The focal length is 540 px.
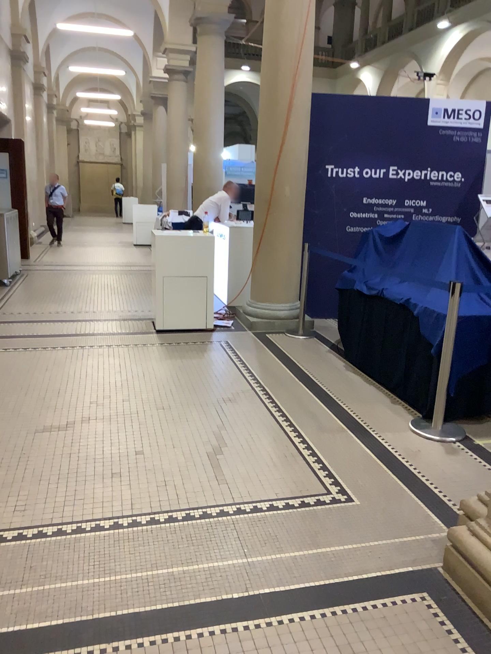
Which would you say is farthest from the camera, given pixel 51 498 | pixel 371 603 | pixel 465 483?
pixel 465 483

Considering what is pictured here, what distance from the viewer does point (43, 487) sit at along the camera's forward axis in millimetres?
2633

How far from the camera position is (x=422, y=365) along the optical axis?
369 cm

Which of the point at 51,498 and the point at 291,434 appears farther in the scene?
the point at 291,434

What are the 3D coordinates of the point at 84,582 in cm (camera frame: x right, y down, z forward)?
(-59, 97, 202)

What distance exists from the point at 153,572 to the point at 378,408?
2.10 m

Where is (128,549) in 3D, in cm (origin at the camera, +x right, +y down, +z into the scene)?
(-47, 93, 221)

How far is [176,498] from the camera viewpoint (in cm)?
258

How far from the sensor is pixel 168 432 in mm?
3266

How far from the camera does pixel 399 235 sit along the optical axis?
446 cm

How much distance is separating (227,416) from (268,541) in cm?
128

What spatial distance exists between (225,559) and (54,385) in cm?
223

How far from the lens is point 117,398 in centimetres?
372

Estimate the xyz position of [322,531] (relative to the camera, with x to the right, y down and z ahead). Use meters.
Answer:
(0.34, 0.92, 2.38)

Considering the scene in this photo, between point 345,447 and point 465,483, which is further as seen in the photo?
point 345,447

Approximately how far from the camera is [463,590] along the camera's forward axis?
202cm

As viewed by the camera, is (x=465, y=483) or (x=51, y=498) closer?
(x=51, y=498)

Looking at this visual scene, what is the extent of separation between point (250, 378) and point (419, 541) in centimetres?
207

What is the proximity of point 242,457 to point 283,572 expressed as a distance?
3.07 feet

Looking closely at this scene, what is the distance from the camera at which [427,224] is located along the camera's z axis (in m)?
4.24

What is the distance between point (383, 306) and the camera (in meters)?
4.23

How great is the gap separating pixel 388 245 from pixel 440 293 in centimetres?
106

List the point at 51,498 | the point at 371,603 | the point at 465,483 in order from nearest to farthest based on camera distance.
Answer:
the point at 371,603 < the point at 51,498 < the point at 465,483
